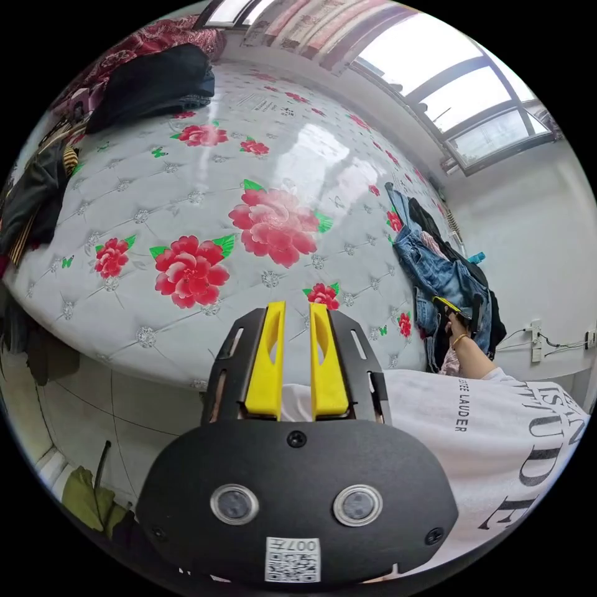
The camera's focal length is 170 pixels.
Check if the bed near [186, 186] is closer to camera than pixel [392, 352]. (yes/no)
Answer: Yes
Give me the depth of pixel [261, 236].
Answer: Approximately 32.5cm.
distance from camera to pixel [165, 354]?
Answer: Looks like 21.3cm.
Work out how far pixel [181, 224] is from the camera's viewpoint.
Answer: 25.5cm from the camera.
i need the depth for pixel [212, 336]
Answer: Estimated at 25.2cm.
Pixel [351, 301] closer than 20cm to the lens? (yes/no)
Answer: No
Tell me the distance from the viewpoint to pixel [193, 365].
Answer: The camera is 22.9cm from pixel [193, 365].
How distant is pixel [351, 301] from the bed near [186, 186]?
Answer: Looks like 44.4cm.
